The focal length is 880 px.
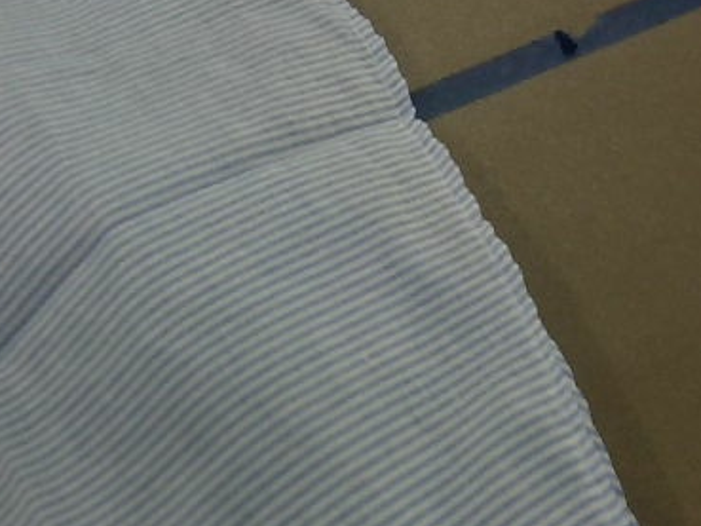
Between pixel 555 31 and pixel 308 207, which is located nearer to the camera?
pixel 308 207

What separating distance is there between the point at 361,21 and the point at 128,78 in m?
0.062

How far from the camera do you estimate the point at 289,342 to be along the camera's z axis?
17.9 centimetres

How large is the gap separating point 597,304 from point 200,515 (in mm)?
96

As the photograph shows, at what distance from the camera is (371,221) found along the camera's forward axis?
0.195m

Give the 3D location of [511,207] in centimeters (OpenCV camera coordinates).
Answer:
(3.8, -1.3, 20.8)

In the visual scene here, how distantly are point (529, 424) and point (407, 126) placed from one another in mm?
80

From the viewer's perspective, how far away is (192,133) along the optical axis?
0.204m

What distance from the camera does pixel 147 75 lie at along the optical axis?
21.5 cm

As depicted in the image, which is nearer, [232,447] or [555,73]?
[232,447]

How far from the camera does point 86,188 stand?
19.3 cm

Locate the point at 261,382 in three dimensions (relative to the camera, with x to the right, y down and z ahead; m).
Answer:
(-0.018, 0.024, 0.176)

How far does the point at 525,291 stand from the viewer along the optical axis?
19.2 centimetres

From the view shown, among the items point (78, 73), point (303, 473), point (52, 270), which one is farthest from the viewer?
point (78, 73)

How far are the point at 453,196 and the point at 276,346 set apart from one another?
0.185 feet

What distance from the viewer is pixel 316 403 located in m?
0.174

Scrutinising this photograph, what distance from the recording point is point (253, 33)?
22.5cm

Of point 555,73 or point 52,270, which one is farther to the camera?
point 555,73

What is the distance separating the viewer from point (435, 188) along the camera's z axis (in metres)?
0.204

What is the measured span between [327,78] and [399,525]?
11.0cm

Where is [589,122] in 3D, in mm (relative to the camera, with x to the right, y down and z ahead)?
(59, -34, 215)

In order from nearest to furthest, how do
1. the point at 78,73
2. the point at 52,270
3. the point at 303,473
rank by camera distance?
1. the point at 303,473
2. the point at 52,270
3. the point at 78,73

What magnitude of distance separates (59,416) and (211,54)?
9.5 centimetres
